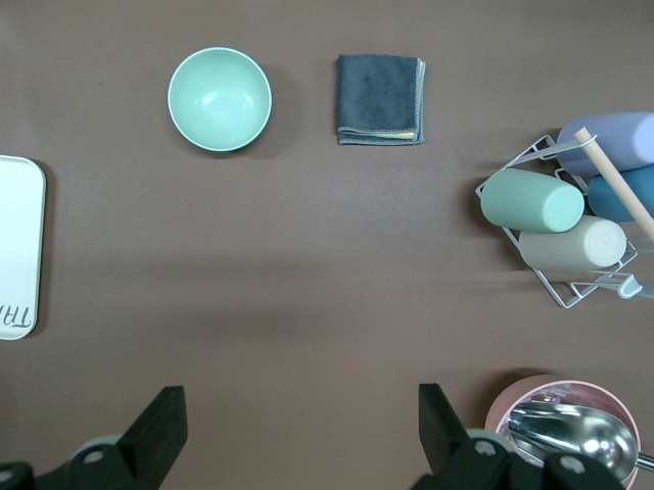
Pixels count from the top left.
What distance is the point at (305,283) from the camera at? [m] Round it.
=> About 0.58 meters.
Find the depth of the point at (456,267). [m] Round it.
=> Estimated at 0.59 meters.
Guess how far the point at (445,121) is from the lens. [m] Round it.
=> 0.57 meters from the camera.
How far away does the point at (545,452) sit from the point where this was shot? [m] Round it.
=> Roughly 0.54 meters from the viewpoint.
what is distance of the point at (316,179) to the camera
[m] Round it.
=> It's roughly 0.57 meters from the lens.
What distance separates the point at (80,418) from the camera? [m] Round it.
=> The camera is 0.59 meters from the point at (80,418).
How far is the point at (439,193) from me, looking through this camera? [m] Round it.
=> Looks like 0.58 meters.
